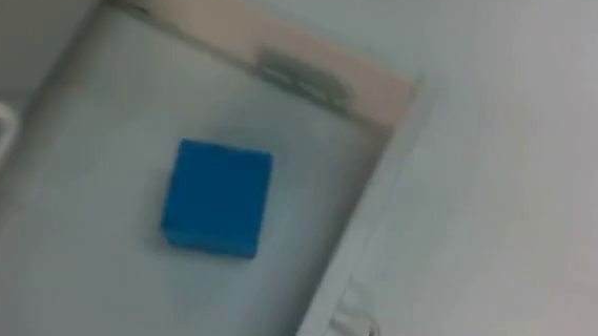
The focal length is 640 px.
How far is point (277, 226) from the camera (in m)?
0.380
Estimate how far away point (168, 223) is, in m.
0.323
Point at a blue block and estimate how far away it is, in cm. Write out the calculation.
Location: (219, 197)
Edges: (167, 190), (265, 207)
Span in pixels = sqrt((265 - 167)**2 + (207 - 190)**2) = 99 px
Real span ~ 5.0 cm
Depth = focal length * real span / span in pixels = 640 * 5.0 / 99 = 32.3 cm
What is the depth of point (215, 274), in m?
0.377
